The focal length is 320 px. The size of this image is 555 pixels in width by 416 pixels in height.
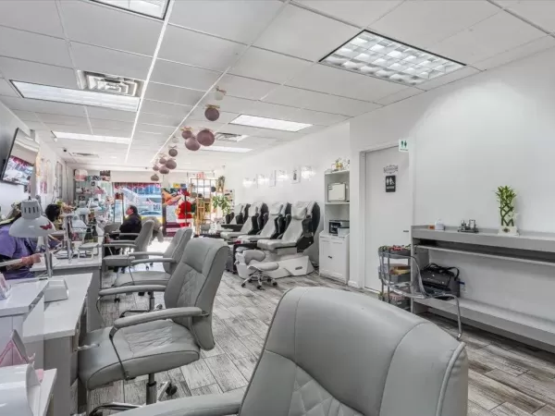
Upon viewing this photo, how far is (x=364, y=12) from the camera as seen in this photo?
250 cm

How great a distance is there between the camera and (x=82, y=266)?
120 inches

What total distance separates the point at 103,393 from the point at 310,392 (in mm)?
2273

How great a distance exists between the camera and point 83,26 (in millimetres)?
2819

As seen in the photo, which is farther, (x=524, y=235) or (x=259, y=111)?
(x=259, y=111)

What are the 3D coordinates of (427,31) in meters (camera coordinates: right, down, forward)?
(1.33, -1.55, 2.74)

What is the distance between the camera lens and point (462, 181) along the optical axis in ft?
12.2

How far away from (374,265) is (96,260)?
153 inches

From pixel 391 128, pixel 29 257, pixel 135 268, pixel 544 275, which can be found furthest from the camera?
pixel 135 268

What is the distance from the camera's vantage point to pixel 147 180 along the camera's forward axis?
14366mm

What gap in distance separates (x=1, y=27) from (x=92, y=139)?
5.17 m

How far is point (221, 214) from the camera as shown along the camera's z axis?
42.3 ft

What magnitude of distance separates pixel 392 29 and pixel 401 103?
1.95m

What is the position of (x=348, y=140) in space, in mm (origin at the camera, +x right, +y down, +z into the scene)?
(1357, -1295, 6020)

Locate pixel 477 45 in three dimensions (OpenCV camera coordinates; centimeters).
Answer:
(191, -155, 294)

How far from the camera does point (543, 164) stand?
118 inches

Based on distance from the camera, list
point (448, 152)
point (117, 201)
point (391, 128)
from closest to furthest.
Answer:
point (448, 152) → point (391, 128) → point (117, 201)

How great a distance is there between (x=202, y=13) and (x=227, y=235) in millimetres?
5566

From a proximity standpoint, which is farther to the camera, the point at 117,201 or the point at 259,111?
the point at 117,201

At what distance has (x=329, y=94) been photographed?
4354 millimetres

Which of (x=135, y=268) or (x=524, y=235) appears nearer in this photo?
(x=524, y=235)

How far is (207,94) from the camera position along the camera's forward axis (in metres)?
4.47

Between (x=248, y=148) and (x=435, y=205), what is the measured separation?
5492 millimetres
